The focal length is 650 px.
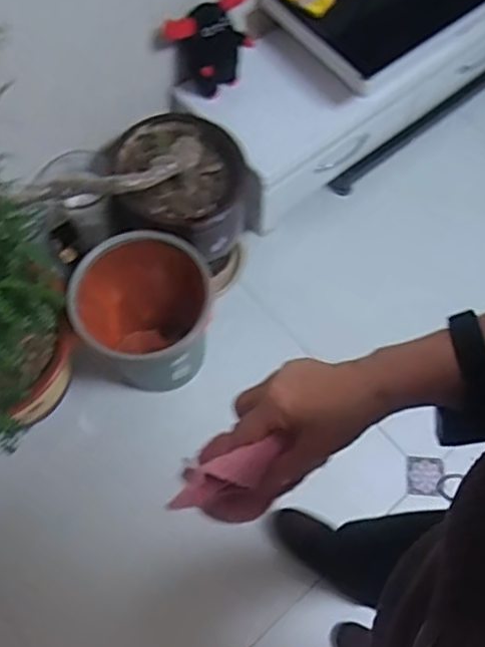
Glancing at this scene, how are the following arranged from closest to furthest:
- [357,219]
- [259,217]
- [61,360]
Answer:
1. [61,360]
2. [259,217]
3. [357,219]

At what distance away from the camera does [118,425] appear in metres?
1.678

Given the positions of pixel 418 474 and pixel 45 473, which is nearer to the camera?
pixel 418 474

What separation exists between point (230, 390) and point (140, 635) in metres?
0.615

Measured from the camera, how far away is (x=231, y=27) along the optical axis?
135.0 centimetres

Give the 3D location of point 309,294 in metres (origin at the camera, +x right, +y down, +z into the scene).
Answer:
(0.190, -0.083, 1.824)

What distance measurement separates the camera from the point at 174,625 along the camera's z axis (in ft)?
5.113

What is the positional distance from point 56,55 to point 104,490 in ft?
3.425

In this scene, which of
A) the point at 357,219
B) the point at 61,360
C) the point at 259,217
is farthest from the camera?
the point at 357,219

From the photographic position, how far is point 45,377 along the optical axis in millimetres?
1304

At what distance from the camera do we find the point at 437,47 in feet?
4.431

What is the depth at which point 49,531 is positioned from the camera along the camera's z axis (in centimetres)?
161.7

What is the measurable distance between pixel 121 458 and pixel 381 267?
893mm

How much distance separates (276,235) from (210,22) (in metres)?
0.532

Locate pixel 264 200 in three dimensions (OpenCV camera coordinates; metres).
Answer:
(0.053, -0.295, 1.536)

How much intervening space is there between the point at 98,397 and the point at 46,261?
0.426 meters

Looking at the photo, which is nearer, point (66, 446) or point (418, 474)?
point (418, 474)

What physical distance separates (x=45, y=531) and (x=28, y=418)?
44.1 cm

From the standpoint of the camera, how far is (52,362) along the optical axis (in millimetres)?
1285

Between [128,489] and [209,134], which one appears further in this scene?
[128,489]

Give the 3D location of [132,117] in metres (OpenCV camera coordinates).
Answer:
(-0.256, -0.482, 1.519)

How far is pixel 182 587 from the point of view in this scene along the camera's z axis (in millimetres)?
1603

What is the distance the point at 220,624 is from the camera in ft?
5.140
